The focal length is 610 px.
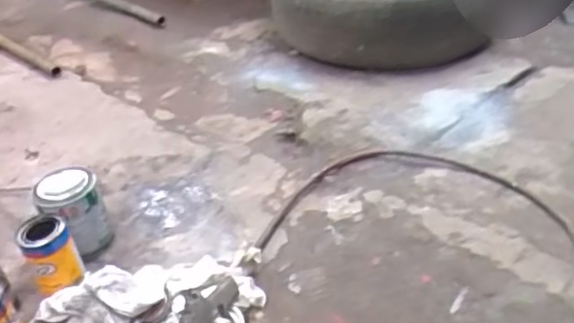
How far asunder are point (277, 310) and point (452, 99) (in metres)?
0.663

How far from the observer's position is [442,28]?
1466mm

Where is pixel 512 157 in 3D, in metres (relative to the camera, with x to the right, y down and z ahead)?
(0.420, -0.008, 1.134)

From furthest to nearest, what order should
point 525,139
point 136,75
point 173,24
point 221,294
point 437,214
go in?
point 173,24 > point 136,75 > point 525,139 > point 437,214 > point 221,294

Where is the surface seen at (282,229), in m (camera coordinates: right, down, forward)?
(-0.007, 0.115, 1.021)

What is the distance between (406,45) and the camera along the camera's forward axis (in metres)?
1.482

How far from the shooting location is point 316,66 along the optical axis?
1.493 meters

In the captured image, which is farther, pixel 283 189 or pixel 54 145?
pixel 54 145

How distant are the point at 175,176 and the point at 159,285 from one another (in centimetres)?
33.8

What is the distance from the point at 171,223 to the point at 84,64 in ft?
2.619

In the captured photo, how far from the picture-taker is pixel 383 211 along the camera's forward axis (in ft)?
3.409

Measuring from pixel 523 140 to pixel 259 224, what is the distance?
53.2cm

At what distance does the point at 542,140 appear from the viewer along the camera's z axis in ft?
3.793

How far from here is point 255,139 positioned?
4.131 ft

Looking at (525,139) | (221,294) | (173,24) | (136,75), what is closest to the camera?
(221,294)

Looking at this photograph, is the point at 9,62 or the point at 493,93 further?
the point at 9,62

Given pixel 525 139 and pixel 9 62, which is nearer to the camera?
pixel 525 139

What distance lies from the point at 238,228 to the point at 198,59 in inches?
28.46

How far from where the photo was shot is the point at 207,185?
1.165m

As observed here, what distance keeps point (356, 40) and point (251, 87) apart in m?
0.275

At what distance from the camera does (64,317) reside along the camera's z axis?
88.3cm

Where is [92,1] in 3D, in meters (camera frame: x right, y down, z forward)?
(-0.657, -0.541, 2.053)

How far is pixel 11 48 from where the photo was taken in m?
1.754
